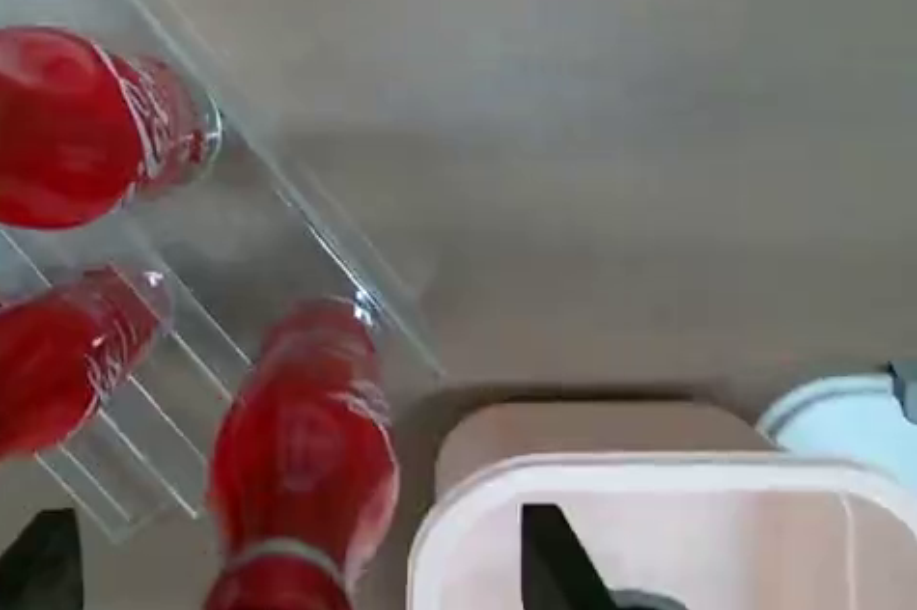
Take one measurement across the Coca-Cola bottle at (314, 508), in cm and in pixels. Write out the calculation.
True span: about 4.4 cm
Edge pixels: (209, 499), (393, 515)
Span in the image = sqrt((393 - 209)^2 + (515 - 499)^2) = 185 px
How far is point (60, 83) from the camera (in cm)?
16.6
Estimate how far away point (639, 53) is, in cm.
42.3
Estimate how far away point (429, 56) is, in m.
0.428
